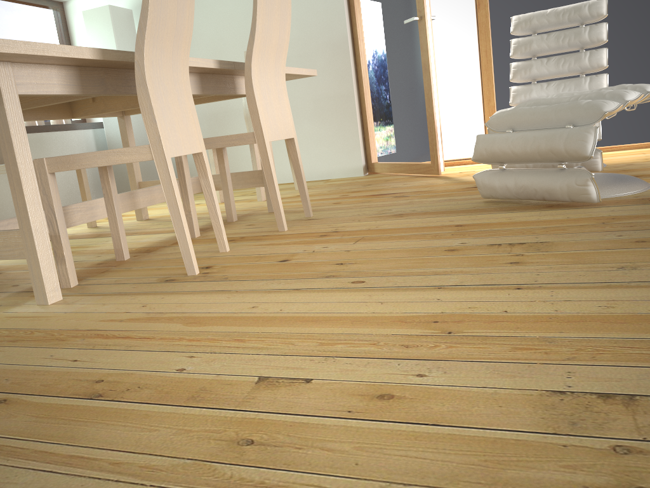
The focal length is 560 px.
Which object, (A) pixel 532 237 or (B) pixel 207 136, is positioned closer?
(A) pixel 532 237

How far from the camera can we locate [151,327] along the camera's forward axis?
137 cm

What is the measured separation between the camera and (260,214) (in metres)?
3.04

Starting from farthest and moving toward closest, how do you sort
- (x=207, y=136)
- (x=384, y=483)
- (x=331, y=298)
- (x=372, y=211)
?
(x=207, y=136) → (x=372, y=211) → (x=331, y=298) → (x=384, y=483)

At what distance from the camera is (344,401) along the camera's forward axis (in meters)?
0.88

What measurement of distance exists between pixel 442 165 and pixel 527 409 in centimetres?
300

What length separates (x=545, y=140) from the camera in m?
2.18

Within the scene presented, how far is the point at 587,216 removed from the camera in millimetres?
1966

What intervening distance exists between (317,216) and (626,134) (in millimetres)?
2472

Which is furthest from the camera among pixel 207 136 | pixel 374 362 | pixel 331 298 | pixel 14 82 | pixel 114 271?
pixel 207 136

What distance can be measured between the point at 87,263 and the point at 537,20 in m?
3.01

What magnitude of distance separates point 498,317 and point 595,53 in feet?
9.21

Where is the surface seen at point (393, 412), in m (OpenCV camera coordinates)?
(0.10, 0.27, 0.83)

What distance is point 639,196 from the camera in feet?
7.28

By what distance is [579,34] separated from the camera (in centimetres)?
340

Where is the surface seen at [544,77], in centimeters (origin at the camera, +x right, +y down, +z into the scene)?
(138, -94, 353)

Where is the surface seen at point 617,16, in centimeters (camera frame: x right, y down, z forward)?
(194, -140, 374)

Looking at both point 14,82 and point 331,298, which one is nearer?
point 331,298

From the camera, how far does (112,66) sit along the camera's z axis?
6.42 ft

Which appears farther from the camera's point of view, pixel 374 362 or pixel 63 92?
pixel 63 92

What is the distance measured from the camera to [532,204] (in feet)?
7.65

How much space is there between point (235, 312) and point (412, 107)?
2739 millimetres

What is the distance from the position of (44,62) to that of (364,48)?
289 cm
